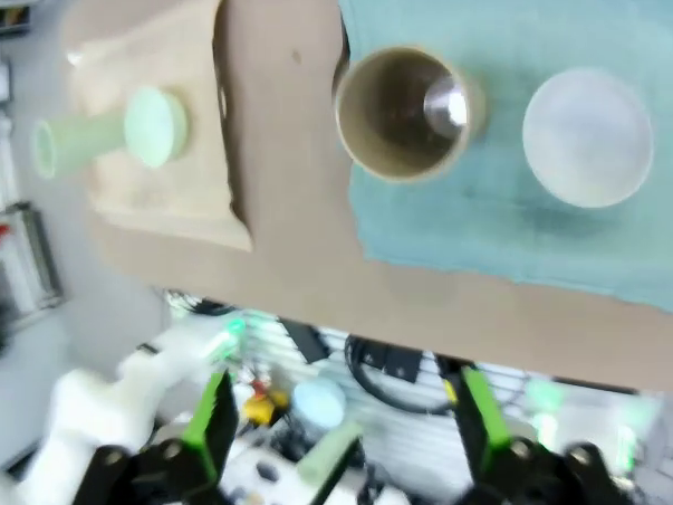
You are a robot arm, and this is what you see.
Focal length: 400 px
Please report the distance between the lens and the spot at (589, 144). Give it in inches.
roughly 12.1 inches
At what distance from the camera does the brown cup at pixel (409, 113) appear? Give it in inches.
roughly 14.5 inches
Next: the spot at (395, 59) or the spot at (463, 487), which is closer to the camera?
the spot at (395, 59)
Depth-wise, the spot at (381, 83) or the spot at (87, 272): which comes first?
the spot at (381, 83)
